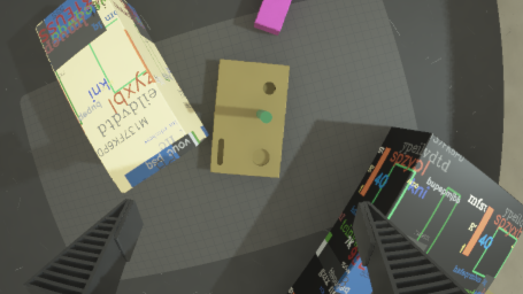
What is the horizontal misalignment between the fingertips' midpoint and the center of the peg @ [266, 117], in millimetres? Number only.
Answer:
42
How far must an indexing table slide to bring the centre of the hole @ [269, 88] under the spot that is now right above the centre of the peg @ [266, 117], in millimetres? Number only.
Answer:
24
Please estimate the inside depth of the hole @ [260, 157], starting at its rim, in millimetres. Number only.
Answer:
4
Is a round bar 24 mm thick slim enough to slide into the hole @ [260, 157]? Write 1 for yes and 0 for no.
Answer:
0
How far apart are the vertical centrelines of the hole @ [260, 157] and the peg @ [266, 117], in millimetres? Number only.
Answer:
39
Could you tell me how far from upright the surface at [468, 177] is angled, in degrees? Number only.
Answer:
90
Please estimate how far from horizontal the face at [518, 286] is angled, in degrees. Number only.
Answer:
90
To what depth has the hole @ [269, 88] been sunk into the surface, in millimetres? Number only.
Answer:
7
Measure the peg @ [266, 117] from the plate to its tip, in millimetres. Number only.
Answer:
68
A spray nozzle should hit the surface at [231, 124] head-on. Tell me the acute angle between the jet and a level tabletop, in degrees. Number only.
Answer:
90
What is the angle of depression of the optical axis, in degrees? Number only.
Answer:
81
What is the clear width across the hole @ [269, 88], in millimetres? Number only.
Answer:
11
